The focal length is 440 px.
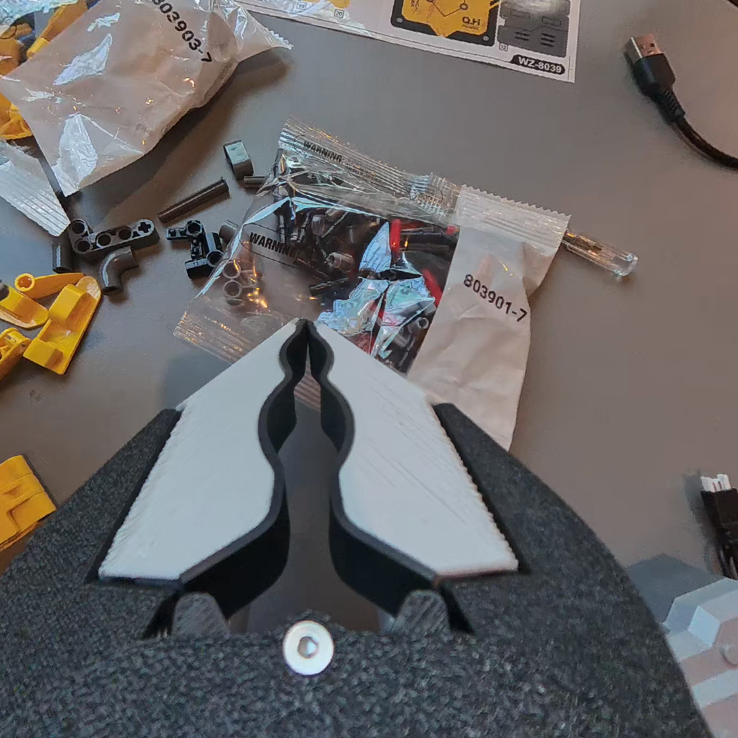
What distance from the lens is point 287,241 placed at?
17.2cm

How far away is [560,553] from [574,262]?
16.3cm

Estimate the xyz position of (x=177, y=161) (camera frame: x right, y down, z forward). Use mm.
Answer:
(-84, -90, 176)

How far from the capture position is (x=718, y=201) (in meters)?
0.225

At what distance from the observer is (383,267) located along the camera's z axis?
0.171 m

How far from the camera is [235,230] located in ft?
0.559

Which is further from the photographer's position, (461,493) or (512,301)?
(512,301)

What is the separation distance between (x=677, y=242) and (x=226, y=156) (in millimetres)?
203

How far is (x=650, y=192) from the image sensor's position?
0.219m

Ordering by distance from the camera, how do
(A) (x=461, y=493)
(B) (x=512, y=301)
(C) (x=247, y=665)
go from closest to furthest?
(C) (x=247, y=665) → (A) (x=461, y=493) → (B) (x=512, y=301)

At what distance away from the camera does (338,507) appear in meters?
0.074

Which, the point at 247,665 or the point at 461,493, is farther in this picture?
the point at 461,493

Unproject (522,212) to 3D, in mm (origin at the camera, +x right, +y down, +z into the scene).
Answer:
(63, -68, 198)

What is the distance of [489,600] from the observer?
64mm

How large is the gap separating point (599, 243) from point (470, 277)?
82mm

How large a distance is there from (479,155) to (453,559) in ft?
0.626

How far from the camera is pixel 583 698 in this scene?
5.2 centimetres

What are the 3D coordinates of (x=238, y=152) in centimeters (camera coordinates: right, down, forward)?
(-5.6, -9.1, 17.6)

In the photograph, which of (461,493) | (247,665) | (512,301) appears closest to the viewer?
(247,665)

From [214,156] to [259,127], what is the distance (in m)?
0.025

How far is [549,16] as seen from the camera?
23.2cm
